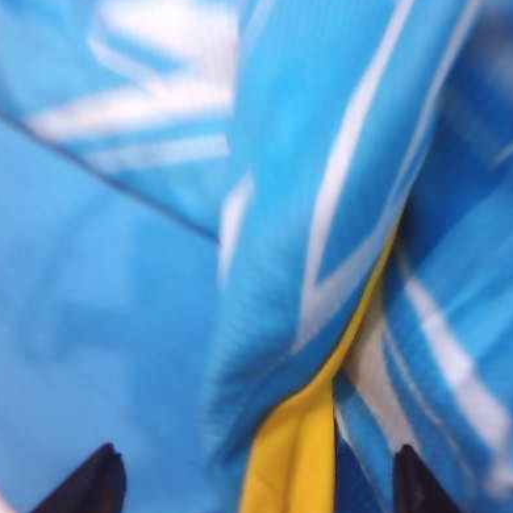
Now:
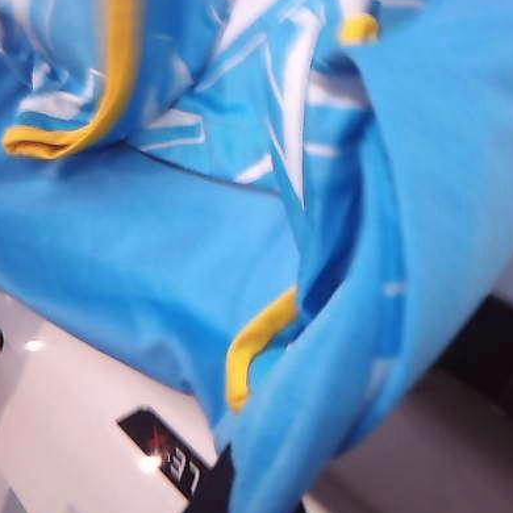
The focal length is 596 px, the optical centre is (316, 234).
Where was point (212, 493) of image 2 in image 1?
on the gripper
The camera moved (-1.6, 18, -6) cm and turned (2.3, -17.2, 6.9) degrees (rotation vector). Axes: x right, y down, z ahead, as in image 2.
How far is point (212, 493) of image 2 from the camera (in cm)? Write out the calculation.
Same point in image 1: it moves with the camera, so can't triangulate
Depth by eye ≈ 8.3 cm
